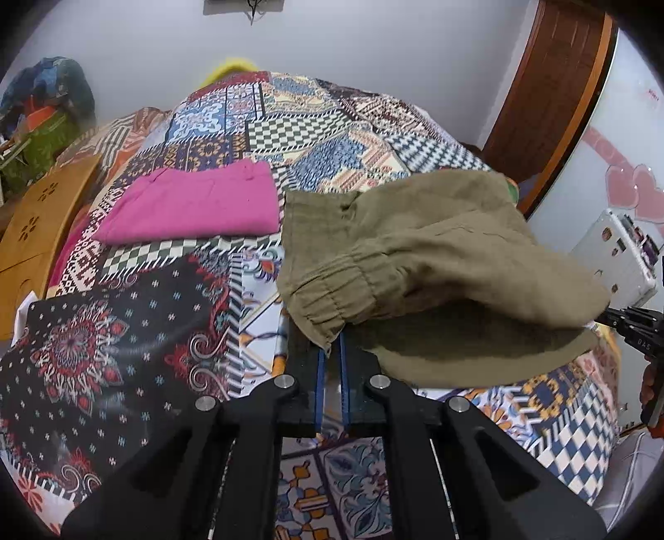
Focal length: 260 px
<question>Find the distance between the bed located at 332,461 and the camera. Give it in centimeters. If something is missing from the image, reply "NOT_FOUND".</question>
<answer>12.0 cm.</answer>
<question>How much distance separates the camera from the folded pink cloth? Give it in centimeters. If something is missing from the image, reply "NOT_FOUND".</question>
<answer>Maybe 26.9 cm.</answer>
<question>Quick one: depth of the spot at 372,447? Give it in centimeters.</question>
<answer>12.2 cm or so.</answer>
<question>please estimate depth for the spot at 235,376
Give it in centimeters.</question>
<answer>The camera is 16.9 cm from the spot at 235,376.</answer>
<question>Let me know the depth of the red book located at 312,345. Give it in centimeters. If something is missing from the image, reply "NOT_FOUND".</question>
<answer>NOT_FOUND</answer>
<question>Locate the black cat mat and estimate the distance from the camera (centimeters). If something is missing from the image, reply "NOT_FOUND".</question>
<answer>NOT_FOUND</answer>
